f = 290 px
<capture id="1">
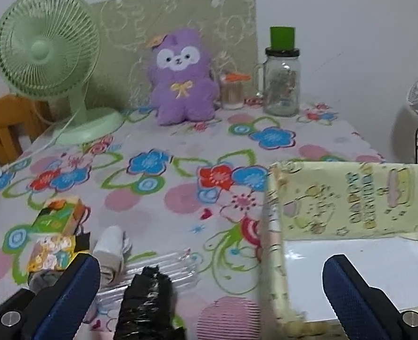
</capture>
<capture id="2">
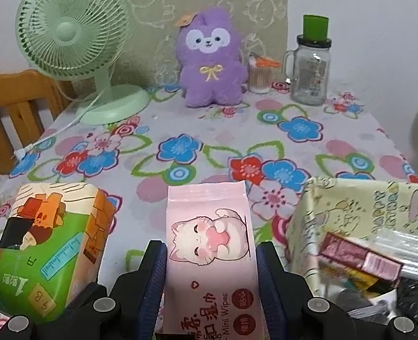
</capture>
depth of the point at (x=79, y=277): 10.8 centimeters
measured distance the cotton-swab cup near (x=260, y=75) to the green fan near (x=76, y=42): 38.0 centimeters
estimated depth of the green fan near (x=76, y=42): 42.0 centimeters
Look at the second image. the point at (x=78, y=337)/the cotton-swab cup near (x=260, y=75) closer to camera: the point at (x=78, y=337)
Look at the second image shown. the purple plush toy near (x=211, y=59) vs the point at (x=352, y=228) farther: the purple plush toy near (x=211, y=59)
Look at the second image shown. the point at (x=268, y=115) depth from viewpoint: 54.3 centimeters
